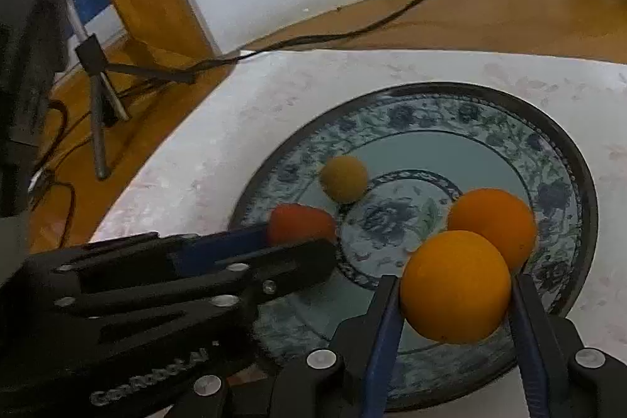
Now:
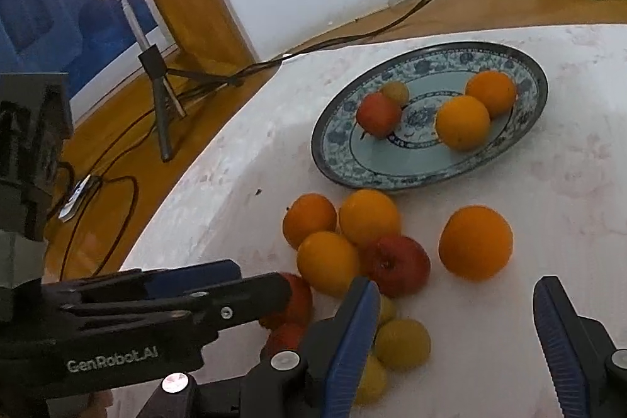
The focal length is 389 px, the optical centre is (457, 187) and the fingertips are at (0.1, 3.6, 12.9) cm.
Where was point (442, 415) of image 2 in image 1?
out of view
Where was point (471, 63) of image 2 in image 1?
[475, 124]
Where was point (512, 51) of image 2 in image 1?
[541, 117]
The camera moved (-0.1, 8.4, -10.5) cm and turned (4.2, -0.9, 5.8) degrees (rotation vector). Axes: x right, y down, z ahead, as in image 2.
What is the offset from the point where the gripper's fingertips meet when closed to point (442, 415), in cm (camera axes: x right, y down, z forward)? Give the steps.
In image 1: out of view, so can't triangulate
Depth ≈ 14.4 cm
Right of the camera ≈ -0.6 cm
Down from the camera ≈ 9.7 cm
Offset = (right, down, depth) − fingertips = (-0.6, 9.7, 14.4) − (0.1, 3.6, 12.9) = (-0.7, 6.1, 1.5) cm
Would the fingertips close on that exact spot? no
